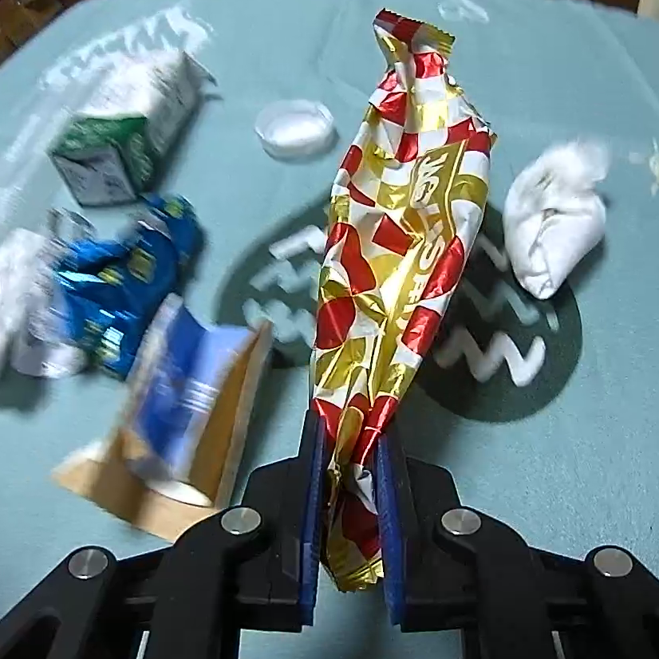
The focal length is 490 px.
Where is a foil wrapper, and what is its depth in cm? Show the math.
Pixel: (409, 190)
Opposite edges: (318, 288), (440, 319)
Span in pixels = √((440 − 318)² + (319 − 288)²) = 126 px
True span ≈ 3.2 cm
Depth = focal length × true span / span in pixels = 490 × 3.2 / 126 = 12.4 cm
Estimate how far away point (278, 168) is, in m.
0.24
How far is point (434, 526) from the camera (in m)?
0.08
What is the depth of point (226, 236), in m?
0.22
